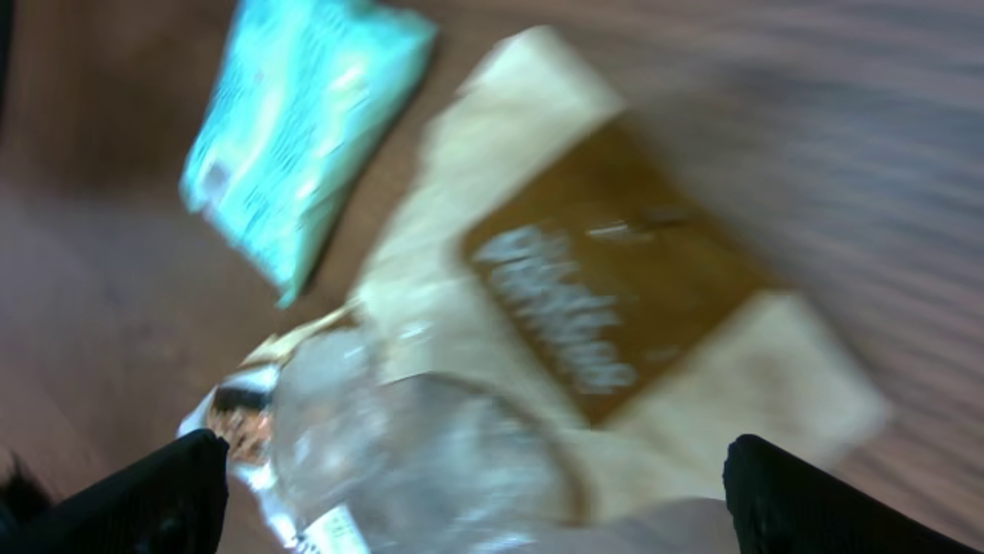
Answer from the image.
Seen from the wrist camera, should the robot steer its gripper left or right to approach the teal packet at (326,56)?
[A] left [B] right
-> [A]
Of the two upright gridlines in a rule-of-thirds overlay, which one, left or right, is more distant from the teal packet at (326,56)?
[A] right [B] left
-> [A]
